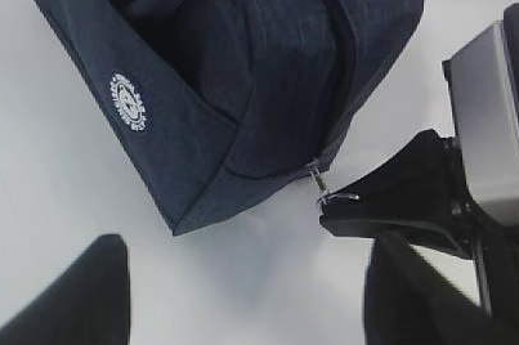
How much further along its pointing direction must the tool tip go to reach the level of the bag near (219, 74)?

141 mm from the fingertips.

